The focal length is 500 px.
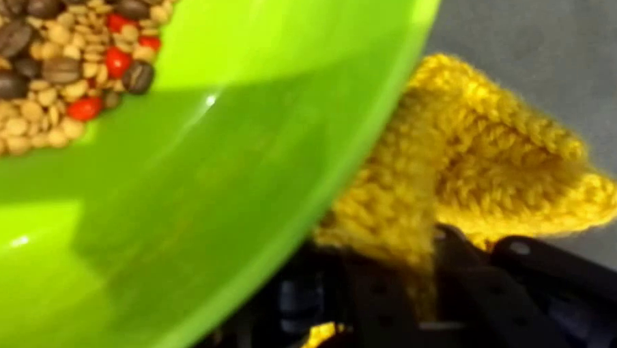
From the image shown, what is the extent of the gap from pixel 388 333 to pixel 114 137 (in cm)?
11.1

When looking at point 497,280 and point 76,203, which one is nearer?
point 497,280

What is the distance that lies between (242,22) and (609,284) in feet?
0.395

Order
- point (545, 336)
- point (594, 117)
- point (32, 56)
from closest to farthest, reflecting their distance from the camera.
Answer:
point (545, 336) → point (32, 56) → point (594, 117)

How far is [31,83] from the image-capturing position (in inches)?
5.79

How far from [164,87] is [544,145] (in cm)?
12.1

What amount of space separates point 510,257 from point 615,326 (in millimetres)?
24

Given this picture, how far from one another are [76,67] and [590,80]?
0.703 ft

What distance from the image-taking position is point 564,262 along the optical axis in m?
0.119

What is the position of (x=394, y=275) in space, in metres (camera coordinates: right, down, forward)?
(0.018, 0.021, 0.107)

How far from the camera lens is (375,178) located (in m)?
0.122

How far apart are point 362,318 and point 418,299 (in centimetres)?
2.6

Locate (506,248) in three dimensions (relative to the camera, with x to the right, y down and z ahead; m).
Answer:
(0.048, 0.018, 0.125)

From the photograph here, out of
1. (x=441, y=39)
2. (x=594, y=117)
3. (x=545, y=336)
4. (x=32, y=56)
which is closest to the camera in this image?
(x=545, y=336)

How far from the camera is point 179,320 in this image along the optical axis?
3.62 inches

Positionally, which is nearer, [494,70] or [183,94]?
[183,94]

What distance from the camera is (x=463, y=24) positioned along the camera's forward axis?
0.668 feet

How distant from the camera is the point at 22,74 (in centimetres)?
14.5

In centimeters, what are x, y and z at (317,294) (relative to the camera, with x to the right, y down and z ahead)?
(0.2, 3.0, 12.4)

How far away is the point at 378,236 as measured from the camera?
11.9 cm

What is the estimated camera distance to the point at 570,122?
0.233 meters

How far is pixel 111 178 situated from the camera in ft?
0.509

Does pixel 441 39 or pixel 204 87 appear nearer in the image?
pixel 204 87
